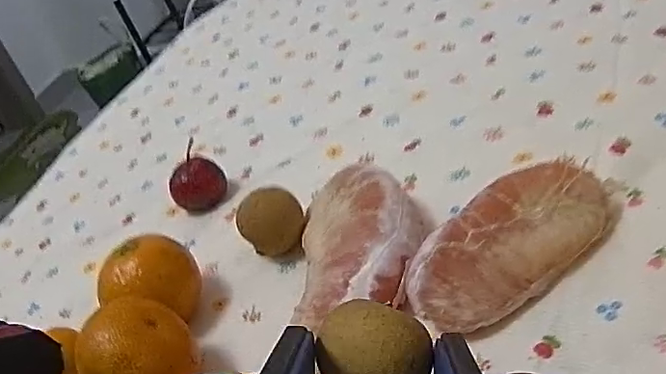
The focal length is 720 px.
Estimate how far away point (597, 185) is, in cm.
22.6
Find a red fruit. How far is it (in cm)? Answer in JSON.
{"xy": [199, 183], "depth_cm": 31.2}
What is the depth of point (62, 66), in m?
2.71
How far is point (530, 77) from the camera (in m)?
0.31
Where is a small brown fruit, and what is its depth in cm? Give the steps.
Position in the image: (269, 218)
Edge pixels: (248, 194), (296, 247)
Span in the image = √((296 - 248)² + (247 - 194)²) = 72 px
Real span ≈ 2.7 cm
Depth = focal length · real span / span in the image = 720 · 2.7 / 72 = 27.0 cm
